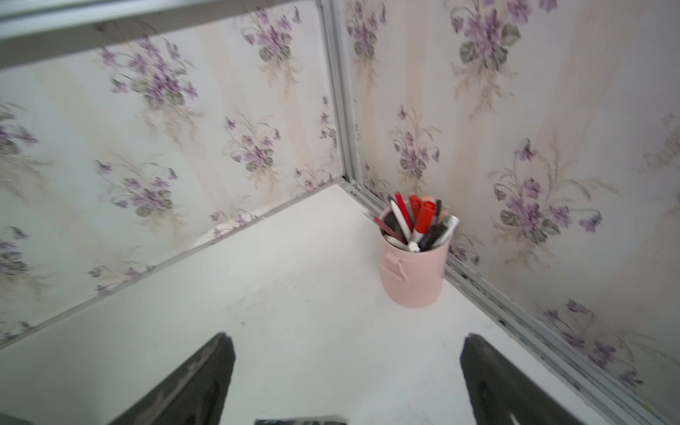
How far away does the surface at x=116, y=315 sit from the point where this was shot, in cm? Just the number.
42.2

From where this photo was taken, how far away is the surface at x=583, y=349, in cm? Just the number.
30.8

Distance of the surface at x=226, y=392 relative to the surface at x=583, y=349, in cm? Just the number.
43.1

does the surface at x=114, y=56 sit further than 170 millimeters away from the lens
Yes.

